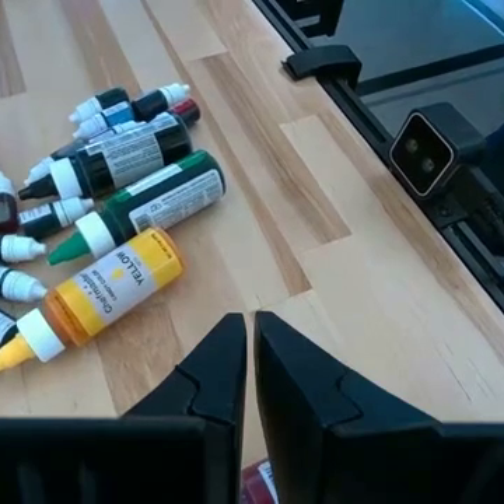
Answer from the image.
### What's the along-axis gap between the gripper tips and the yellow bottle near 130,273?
0.136m

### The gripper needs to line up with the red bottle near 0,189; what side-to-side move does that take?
0.151m left

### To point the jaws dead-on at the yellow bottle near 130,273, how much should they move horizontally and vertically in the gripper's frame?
0.054m left / 0.040m down

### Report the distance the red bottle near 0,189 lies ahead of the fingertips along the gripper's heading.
0.202m

